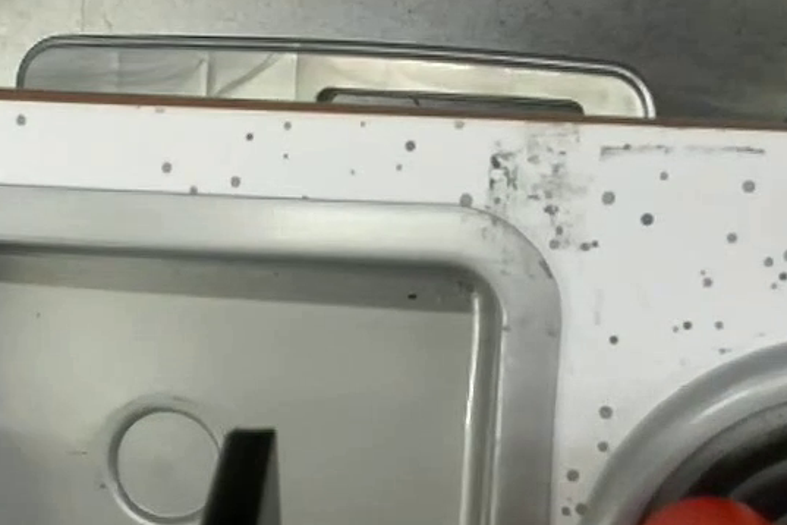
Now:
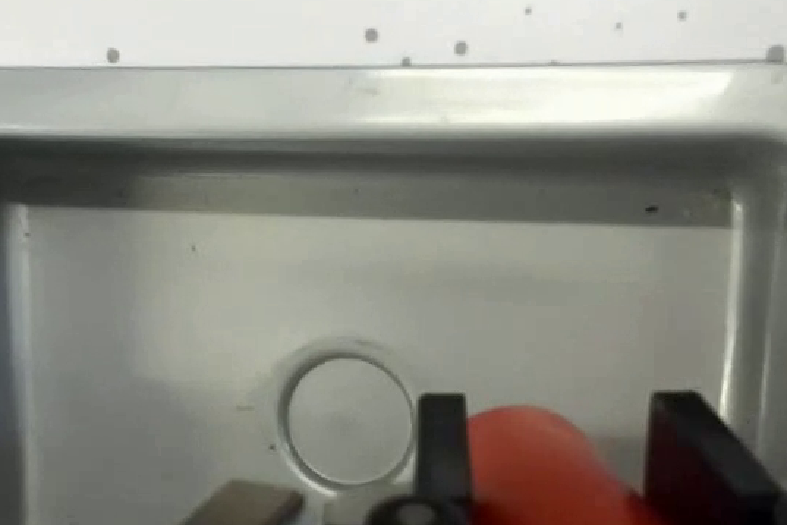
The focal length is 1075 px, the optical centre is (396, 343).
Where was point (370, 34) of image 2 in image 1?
[165, 167]
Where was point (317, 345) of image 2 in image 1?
[141, 400]
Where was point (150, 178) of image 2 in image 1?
[0, 256]
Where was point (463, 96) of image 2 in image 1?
[236, 219]
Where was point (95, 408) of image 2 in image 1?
out of view
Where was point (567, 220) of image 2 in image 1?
[345, 304]
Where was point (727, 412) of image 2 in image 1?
[468, 459]
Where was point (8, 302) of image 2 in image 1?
out of view
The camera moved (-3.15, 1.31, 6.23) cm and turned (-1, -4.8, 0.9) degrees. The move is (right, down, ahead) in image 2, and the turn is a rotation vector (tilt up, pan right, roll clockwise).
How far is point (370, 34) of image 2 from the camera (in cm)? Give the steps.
Match in image 1: (165, 167)
Lens distortion: small
Without the rotation = (165, 167) rotated by (1, 4.8, -0.9) degrees = (254, 153)
Shift in y = 153 - 34 = 119 px
Pixels from centre = 153 - 343 = -190 px
Depth = (focal length * move down - pixels from centre * move ahead) / shift = (1075 * 1.31 - (-190) * 6.23) / 119 = (1408.25 - (-1183.7)) / 119 = 2591.95 / 119 = 21.8 cm
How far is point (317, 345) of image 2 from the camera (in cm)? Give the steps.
Match in image 1: (141, 400)
Lens distortion: small
Without the rotation = (141, 400) rotated by (1, 4.8, -0.9) degrees = (235, 384)
Shift in x = 235 - 317 = -82 px
Pixels from centre = 235 - 396 = -161 px
Depth = (focal length * move right - pixels from centre * move ahead) / shift = (1075 * (-3.15) - (-161) * 6.23) / (-82) = (-3386.25 - (-1003.03)) / (-82) = -2383.22 / (-82) = 29.1 cm
